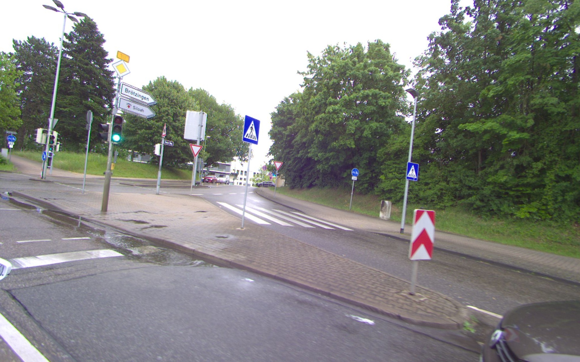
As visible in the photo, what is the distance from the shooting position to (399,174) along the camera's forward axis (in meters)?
22.0

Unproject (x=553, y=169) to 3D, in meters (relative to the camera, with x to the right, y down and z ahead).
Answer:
(12.73, -0.91, 14.47)

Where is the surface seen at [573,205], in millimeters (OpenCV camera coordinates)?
(13483, 776, 14261)

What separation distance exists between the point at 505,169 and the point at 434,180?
4.29m

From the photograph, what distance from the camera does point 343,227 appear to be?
1377cm

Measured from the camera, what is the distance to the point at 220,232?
8.21m

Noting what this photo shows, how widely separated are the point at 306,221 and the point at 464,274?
7.58 metres

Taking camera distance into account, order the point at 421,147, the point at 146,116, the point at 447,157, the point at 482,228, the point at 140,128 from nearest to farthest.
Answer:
the point at 146,116 < the point at 482,228 < the point at 421,147 < the point at 447,157 < the point at 140,128

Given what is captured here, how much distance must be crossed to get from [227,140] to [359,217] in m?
50.5

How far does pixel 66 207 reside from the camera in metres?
9.51

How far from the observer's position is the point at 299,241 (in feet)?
26.4

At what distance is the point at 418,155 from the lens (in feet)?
66.6

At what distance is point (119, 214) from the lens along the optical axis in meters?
9.33

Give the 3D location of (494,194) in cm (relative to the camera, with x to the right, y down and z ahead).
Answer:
(1109, 27, 1627)

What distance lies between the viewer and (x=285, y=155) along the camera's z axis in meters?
36.4

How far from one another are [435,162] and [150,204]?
63.4 feet

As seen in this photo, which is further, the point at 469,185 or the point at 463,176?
the point at 463,176

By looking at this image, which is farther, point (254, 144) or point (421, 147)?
point (421, 147)

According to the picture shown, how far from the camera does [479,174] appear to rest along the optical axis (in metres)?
20.3

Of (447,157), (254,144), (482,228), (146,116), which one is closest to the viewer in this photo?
(254,144)

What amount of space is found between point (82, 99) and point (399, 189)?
43532mm

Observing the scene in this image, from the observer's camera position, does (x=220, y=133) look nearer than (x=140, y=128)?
No

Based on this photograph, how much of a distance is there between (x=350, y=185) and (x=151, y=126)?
30244 mm
